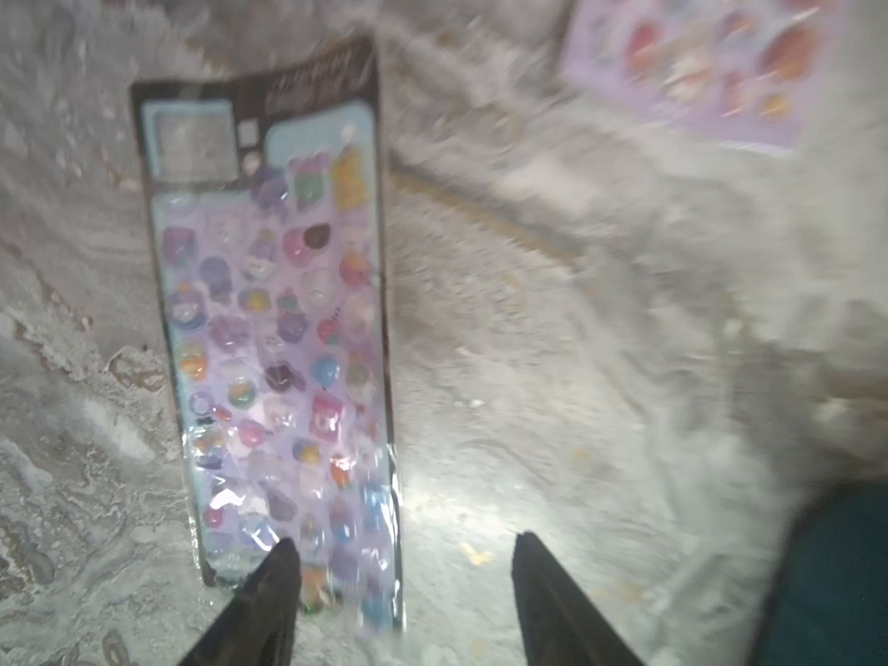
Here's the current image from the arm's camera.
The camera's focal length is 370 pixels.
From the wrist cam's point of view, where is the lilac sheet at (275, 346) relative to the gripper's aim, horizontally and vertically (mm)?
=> Left 51 mm and up 21 mm
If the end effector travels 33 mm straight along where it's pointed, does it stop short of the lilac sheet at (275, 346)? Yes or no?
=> Yes
